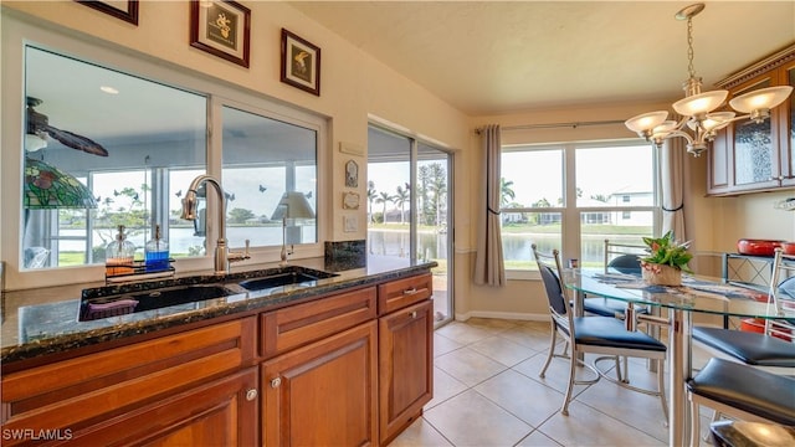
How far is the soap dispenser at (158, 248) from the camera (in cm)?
136.5
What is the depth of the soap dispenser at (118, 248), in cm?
128.7
